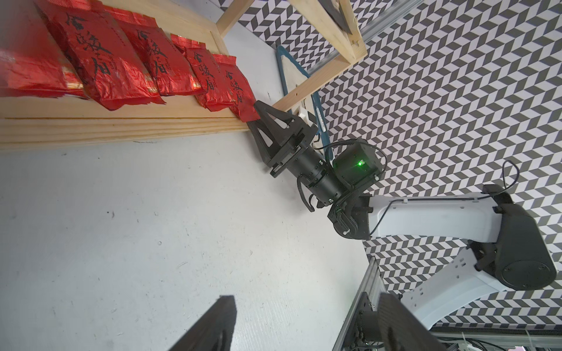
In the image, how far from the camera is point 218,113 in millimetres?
299

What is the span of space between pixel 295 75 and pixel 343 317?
63.3 cm

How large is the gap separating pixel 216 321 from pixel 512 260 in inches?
14.88

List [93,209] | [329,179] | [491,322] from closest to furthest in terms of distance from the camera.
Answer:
[93,209] < [329,179] < [491,322]

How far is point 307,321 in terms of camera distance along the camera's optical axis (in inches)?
14.38

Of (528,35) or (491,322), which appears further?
(491,322)

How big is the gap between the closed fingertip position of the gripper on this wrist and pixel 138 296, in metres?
0.182

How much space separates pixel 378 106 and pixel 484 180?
1.275 feet

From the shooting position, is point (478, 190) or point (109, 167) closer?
point (109, 167)

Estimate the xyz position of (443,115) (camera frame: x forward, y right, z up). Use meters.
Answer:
(0.623, 0.459, 0.218)

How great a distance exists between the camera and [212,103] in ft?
0.907

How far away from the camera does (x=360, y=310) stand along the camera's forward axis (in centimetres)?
53.2

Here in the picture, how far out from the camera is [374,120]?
725mm

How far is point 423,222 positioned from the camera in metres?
0.309

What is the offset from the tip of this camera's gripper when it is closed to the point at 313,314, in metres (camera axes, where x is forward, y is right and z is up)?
(0.291, 0.031, -0.181)

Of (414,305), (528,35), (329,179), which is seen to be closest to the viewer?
(329,179)

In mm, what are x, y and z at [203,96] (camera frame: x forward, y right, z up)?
(264, -127, 116)

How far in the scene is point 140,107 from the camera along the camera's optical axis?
211 mm

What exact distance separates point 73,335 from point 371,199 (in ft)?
1.223

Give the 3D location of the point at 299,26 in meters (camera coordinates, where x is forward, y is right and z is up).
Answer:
(0.568, 0.005, 0.439)

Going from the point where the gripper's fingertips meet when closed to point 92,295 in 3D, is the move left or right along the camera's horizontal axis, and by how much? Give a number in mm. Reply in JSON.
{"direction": "left", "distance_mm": 171}

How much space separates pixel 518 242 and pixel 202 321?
0.377m

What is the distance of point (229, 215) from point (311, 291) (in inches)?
9.03

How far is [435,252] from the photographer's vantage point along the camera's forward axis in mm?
683

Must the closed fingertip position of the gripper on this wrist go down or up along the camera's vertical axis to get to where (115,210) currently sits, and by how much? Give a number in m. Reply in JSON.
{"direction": "up", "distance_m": 0.031}

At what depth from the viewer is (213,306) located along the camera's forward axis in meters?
0.079

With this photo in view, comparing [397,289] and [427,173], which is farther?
[397,289]
